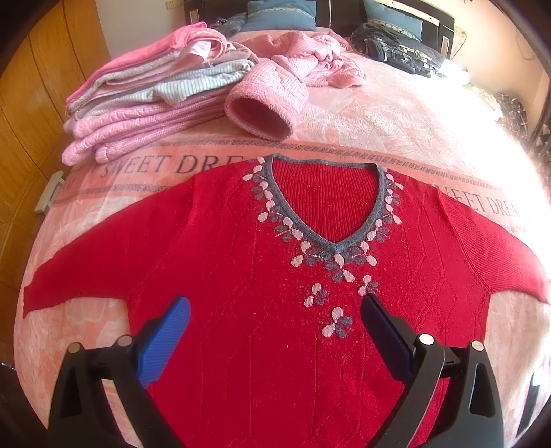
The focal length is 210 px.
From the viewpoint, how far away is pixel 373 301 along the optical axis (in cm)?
9.6

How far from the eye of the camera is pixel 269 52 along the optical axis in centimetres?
47.2

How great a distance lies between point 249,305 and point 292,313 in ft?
0.136

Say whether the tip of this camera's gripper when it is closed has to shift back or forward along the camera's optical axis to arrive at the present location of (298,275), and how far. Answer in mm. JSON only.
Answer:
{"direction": "forward", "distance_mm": 80}

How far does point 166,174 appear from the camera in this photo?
0.971ft

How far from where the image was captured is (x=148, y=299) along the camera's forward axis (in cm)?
19.9

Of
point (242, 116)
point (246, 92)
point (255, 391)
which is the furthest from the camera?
point (242, 116)

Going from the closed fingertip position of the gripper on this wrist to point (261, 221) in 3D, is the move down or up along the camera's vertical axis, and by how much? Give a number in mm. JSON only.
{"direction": "up", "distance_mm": 49}

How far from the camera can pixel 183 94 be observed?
27.2 centimetres

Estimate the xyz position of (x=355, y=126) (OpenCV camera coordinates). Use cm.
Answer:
(15.3, -20.5, 34.5)

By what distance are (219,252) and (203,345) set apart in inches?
4.02

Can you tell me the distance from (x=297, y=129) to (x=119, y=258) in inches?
13.65

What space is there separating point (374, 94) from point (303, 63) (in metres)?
0.207

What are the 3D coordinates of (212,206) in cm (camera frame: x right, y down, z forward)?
(-7.9, -3.5, 25.9)

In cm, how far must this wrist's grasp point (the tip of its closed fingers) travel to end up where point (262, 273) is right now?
8.4

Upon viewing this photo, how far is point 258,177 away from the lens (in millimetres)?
276

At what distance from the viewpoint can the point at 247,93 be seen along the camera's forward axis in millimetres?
250

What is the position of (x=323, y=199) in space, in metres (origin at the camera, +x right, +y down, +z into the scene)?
(0.061, -0.043, 0.255)

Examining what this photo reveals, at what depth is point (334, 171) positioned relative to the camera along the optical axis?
10.96 inches

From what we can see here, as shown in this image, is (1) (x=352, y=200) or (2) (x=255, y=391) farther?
(1) (x=352, y=200)

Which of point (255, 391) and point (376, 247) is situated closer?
point (255, 391)

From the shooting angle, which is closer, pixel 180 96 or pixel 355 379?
pixel 355 379

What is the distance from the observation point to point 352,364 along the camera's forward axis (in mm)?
163

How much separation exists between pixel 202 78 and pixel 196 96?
3.7 cm

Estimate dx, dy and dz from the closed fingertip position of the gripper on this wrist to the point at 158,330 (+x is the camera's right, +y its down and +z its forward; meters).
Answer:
(-0.051, 0.007, -0.055)

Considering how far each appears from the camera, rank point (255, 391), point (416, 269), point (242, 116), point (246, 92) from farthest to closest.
1. point (242, 116)
2. point (246, 92)
3. point (416, 269)
4. point (255, 391)

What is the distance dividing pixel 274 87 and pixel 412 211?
286 mm
